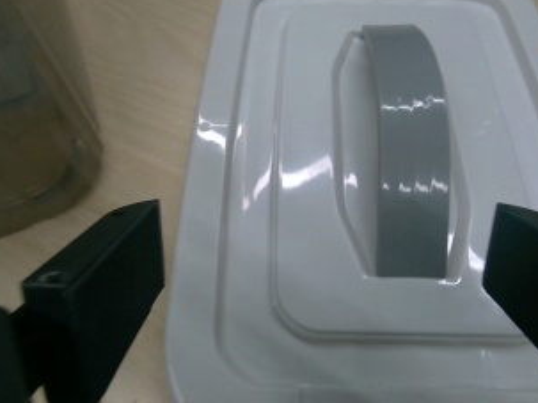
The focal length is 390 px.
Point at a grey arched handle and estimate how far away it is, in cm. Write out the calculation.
Location: (414, 141)
Edge pixels: (380, 153), (448, 149)
Apparent span = sqrt((448 - 380)^2 + (153 - 149)^2) = 68 px
Physical span: about 2.4 cm
Depth = focal length * physical span / apparent span = 390 * 2.4 / 68 = 13.8 cm
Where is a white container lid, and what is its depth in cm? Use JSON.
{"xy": [297, 329], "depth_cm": 14.0}
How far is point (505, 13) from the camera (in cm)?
21.3
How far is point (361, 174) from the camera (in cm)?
16.9
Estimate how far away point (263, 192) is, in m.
0.166
